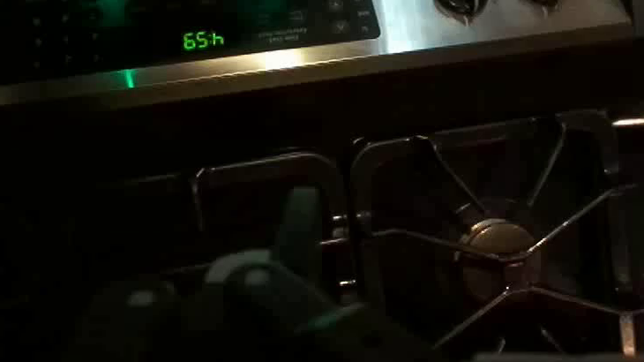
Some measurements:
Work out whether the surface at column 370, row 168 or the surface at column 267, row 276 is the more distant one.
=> the surface at column 370, row 168
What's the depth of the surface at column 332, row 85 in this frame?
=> around 51cm
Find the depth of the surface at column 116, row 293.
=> around 11cm
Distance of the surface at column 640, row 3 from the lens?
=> around 53cm
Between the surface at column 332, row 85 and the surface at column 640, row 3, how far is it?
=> around 28cm
